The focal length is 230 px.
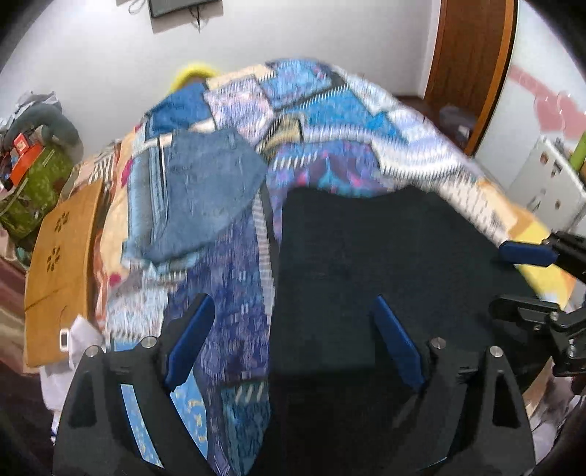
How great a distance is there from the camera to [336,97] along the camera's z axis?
53.3 centimetres

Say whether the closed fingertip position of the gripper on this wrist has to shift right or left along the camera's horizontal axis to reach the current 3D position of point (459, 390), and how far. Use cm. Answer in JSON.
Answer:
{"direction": "right", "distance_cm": 4.9}

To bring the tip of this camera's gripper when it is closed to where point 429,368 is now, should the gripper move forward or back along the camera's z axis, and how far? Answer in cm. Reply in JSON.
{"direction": "back", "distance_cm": 7.4}

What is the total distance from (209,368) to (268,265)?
0.126 m

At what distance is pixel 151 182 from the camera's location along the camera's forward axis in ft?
1.346

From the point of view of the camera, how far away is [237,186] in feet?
1.242

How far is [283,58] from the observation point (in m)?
1.159

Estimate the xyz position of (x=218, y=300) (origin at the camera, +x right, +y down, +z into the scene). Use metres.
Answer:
(-0.084, 0.070, 0.231)

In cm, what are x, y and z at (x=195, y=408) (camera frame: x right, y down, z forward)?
(-10.6, 18.5, 17.2)

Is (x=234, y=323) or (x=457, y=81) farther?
(x=457, y=81)

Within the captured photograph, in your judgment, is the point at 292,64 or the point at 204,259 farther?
the point at 292,64

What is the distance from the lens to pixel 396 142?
0.424m

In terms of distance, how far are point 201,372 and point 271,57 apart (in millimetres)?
1616

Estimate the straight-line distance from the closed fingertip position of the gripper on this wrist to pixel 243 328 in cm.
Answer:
8.7

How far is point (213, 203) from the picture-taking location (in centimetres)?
37.1

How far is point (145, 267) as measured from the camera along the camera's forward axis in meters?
0.280

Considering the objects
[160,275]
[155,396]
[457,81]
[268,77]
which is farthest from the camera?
[457,81]

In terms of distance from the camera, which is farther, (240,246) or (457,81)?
(457,81)

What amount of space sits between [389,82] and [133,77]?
2.063 metres

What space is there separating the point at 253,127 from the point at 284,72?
25.8 centimetres

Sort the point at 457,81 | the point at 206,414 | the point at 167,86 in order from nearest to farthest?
the point at 206,414, the point at 167,86, the point at 457,81

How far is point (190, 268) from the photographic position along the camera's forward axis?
282 millimetres

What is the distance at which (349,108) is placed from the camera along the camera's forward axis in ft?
1.698

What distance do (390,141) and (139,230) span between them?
0.529 m

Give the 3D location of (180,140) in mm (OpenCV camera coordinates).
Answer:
(-262, -221, 438)

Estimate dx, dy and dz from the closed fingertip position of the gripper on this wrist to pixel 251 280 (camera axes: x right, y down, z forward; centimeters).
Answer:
(-4.2, 0.9, 9.0)

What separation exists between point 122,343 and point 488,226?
63.5cm
